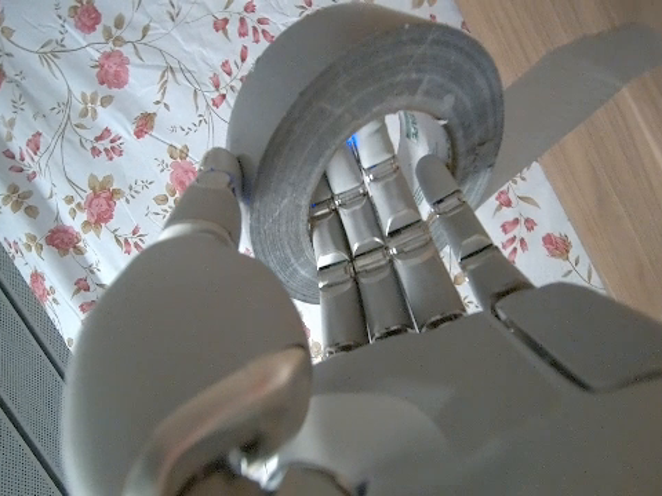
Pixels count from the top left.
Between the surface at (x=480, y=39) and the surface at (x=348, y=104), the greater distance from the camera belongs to the surface at (x=480, y=39).
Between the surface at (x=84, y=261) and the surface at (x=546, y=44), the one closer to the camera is the surface at (x=546, y=44).
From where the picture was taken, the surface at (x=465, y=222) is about 108 mm away.
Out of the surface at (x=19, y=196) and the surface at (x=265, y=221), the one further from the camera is the surface at (x=19, y=196).
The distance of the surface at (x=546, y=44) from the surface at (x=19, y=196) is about 830 mm.
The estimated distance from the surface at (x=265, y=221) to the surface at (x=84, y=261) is 619 mm.
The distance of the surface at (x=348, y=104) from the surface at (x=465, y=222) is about 54 mm.
